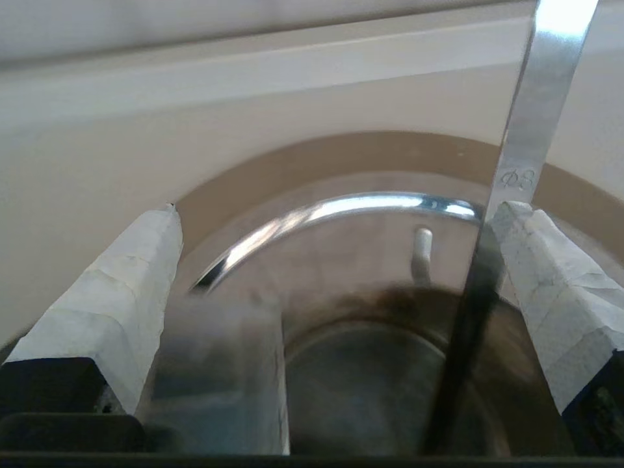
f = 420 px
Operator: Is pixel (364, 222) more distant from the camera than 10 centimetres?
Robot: Yes.
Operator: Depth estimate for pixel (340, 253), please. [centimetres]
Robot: ~21.1 centimetres.
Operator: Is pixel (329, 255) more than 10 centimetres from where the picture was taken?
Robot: Yes.
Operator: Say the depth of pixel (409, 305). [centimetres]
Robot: ~19.6 centimetres.
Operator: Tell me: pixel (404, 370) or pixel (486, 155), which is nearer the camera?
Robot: Pixel (404, 370).
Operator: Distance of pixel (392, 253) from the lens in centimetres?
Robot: ~20.6 centimetres.
